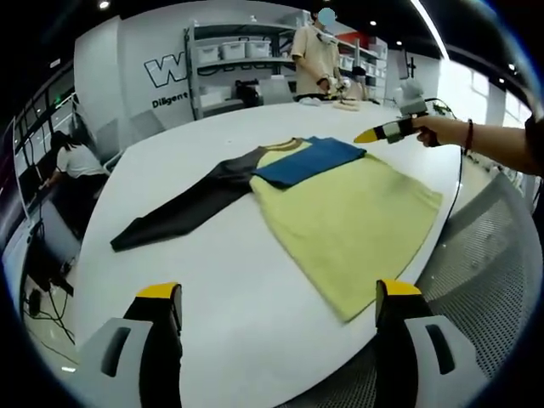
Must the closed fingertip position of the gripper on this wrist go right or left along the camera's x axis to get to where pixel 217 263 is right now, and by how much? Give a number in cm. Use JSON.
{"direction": "left", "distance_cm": 7.3}

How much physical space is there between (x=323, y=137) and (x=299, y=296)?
1.691 ft

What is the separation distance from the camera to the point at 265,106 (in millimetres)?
1095

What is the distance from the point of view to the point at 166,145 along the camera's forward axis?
62.6cm

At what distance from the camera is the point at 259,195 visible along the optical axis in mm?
311

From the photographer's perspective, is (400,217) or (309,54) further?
(309,54)

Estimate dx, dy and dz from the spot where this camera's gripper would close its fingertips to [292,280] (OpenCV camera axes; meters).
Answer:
(0.022, 0.037, 0.070)

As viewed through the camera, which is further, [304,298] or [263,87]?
[263,87]

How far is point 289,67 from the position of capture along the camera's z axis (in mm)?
2504

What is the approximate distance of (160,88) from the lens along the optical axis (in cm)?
171.2

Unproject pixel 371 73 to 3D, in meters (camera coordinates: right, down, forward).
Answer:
(2.196, -3.006, 2.912)

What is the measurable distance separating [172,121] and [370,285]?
2778mm

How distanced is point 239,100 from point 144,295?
7.646 ft

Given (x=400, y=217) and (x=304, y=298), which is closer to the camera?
(x=304, y=298)

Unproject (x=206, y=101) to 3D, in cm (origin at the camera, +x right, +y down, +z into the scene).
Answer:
(-80.4, -119.5, 175.5)

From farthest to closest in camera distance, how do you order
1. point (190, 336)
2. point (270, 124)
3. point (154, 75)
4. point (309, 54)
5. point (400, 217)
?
1. point (154, 75)
2. point (309, 54)
3. point (270, 124)
4. point (400, 217)
5. point (190, 336)

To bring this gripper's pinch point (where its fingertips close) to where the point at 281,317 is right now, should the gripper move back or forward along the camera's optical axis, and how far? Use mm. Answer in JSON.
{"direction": "forward", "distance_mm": 35}

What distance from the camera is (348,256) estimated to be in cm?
21.0

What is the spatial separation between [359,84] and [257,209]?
111.60 inches

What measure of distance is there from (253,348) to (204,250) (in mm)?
146

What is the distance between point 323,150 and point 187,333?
1.546ft

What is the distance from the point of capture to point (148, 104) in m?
1.728

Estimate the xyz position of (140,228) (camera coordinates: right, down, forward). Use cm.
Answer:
(-23.1, 4.2, 24.3)

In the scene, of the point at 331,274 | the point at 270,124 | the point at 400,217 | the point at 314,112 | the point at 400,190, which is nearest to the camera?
the point at 331,274

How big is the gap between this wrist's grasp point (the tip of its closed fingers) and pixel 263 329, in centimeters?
8.0

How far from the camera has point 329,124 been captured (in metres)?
0.692

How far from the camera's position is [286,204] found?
294 millimetres
